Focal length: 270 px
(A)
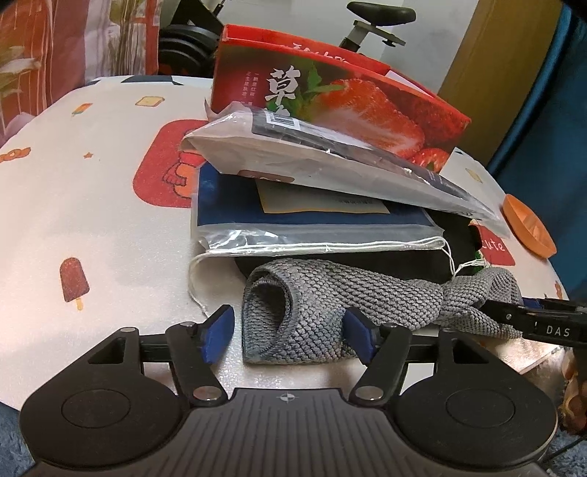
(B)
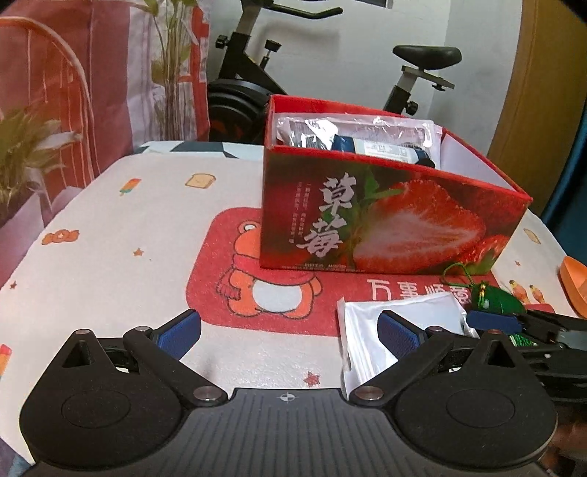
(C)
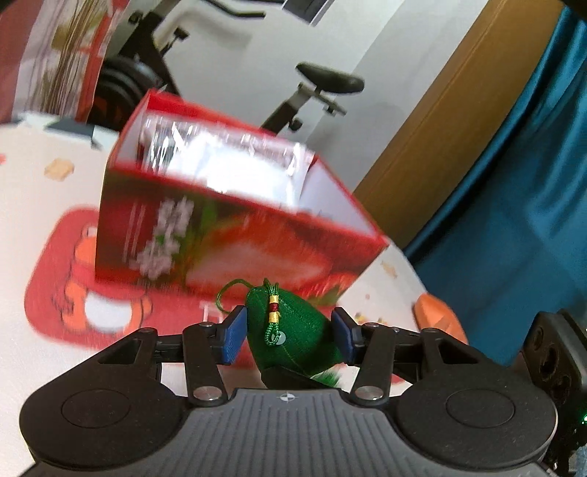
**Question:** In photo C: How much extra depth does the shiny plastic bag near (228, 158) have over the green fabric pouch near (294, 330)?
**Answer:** 171 mm

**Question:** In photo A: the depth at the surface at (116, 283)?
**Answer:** 158 mm

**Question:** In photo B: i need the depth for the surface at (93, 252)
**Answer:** 264 mm

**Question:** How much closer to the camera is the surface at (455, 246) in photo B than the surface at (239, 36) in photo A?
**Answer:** 63 mm

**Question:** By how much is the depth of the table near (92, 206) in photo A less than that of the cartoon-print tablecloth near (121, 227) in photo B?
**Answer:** 110 mm

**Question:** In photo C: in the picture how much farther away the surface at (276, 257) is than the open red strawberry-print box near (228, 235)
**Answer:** 39 mm

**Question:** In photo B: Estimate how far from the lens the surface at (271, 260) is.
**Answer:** 273 mm

